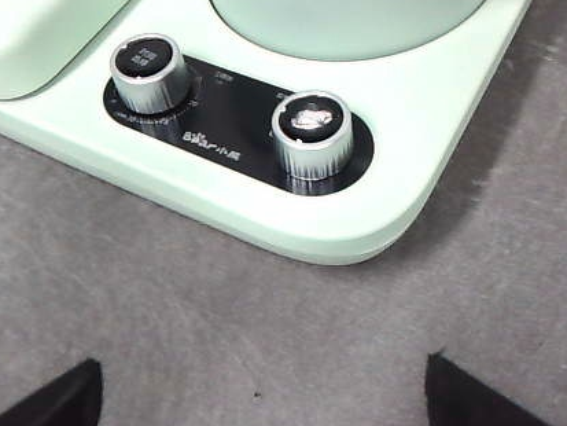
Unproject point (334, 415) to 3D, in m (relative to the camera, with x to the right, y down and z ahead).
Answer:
(0.021, 0.086, 0.260)

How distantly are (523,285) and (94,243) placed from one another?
0.694ft

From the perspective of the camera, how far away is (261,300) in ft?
0.96

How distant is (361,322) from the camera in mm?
283

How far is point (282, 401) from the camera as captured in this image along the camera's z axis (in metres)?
0.27

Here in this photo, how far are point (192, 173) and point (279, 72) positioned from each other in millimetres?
70

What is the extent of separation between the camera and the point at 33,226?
329 mm

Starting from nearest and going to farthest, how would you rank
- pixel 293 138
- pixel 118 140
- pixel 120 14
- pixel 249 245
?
1. pixel 293 138
2. pixel 118 140
3. pixel 249 245
4. pixel 120 14

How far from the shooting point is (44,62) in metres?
0.30

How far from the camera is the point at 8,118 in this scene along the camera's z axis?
305mm

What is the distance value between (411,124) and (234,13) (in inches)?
4.10

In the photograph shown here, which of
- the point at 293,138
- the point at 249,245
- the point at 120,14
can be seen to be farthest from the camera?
the point at 120,14

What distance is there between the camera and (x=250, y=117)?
0.930 ft

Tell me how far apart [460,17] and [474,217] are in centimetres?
9.6

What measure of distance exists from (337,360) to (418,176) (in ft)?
0.29

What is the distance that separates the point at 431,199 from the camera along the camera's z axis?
31.7 cm

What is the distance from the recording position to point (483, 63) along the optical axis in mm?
289

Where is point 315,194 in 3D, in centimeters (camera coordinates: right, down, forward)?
(1.3, -0.8, 25.7)

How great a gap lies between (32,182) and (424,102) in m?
0.22

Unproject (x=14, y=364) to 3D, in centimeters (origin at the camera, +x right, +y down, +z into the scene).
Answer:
(-12.6, 7.1, 28.5)

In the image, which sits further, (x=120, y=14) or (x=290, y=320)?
(x=120, y=14)

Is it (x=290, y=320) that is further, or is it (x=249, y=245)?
(x=249, y=245)

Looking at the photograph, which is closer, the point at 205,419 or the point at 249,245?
the point at 205,419
